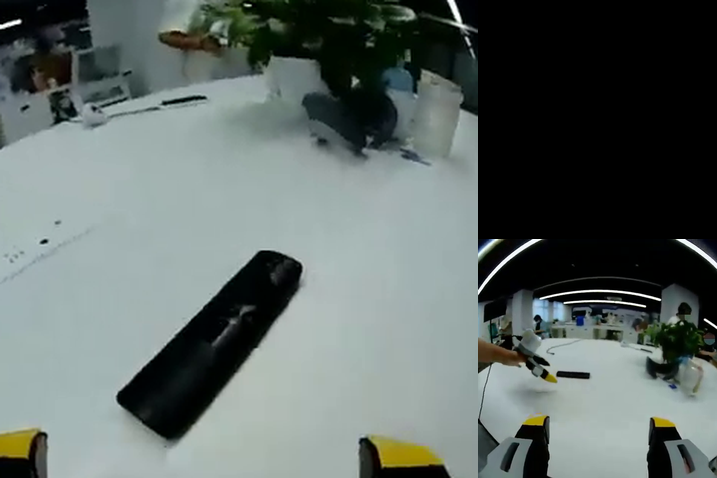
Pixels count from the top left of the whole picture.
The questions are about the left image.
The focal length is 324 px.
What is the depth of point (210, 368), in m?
0.172
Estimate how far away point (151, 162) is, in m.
0.423
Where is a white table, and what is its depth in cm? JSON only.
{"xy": [437, 342], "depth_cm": 17.9}
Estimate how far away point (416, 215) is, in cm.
29.4
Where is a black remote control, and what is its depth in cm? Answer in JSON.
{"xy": [214, 342], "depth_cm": 18.2}
